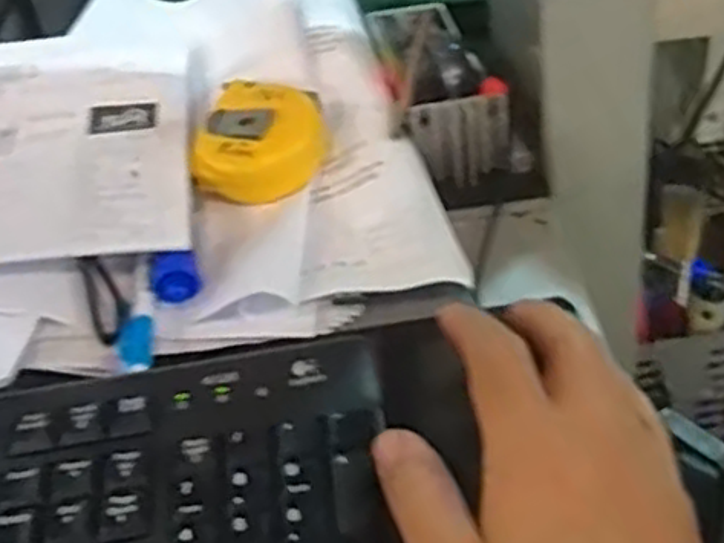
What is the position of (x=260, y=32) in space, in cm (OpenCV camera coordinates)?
(-6.0, -14.4, 56.7)

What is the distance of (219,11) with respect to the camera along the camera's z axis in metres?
0.62

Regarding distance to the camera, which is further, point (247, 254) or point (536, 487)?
point (247, 254)

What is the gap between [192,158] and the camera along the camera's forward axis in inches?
19.66

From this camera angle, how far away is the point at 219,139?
49.4 cm

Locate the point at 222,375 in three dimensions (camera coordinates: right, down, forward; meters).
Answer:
(-0.056, 0.042, 0.399)

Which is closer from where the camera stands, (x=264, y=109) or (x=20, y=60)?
(x=264, y=109)

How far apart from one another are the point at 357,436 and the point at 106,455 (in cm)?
9.6

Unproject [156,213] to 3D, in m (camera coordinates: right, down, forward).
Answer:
(-0.098, -0.029, 0.466)

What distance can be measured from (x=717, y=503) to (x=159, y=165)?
4.266 ft

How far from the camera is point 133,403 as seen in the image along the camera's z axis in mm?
392

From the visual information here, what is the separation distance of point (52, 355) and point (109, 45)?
0.24 meters

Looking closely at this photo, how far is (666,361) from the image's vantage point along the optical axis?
0.64 m

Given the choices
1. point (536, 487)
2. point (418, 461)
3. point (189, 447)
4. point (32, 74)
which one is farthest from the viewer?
point (32, 74)

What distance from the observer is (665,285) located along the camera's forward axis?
62.8 centimetres

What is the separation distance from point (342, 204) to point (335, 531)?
0.20 meters

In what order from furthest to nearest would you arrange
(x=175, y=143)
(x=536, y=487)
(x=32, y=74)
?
(x=32, y=74)
(x=175, y=143)
(x=536, y=487)

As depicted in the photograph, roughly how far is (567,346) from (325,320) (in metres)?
0.14

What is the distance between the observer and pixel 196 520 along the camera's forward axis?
0.35 m

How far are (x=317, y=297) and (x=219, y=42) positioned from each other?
0.24 meters

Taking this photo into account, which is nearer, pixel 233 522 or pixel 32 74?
pixel 233 522

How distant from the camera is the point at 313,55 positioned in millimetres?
556

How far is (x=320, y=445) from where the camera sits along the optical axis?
0.36 m
